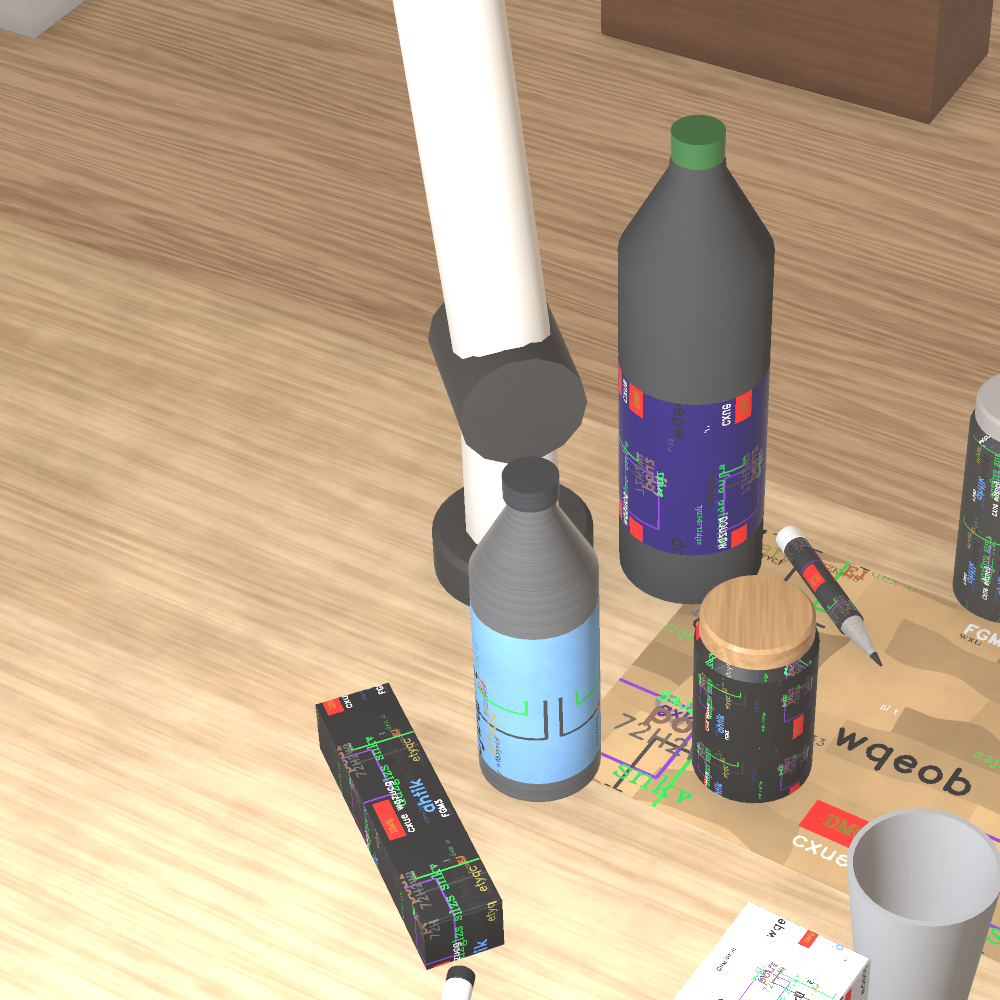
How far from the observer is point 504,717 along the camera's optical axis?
1463 mm

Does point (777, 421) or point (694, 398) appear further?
point (777, 421)

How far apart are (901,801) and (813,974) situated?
1.177ft

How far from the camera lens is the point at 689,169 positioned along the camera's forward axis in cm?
144.8

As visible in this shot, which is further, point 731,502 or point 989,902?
point 731,502

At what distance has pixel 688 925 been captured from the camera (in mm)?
1431

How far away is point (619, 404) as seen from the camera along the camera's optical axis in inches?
61.63

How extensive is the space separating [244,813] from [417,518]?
0.264 metres

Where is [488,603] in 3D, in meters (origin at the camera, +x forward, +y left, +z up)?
(1.414, 0.006, -0.055)

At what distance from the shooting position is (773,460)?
3.116 m

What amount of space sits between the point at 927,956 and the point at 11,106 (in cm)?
271.9

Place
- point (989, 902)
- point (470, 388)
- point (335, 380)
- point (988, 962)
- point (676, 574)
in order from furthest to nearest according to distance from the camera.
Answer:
point (335, 380), point (676, 574), point (470, 388), point (988, 962), point (989, 902)

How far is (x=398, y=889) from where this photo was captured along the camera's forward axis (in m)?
1.426

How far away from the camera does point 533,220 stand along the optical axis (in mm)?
1473

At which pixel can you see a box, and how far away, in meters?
(410, 826), 1.441 meters

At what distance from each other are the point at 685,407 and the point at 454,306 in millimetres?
144

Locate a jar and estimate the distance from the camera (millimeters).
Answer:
(754, 689), 1428 millimeters

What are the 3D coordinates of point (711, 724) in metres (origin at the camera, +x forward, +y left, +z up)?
(1.461, -0.116, -0.123)

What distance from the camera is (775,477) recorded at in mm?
3093
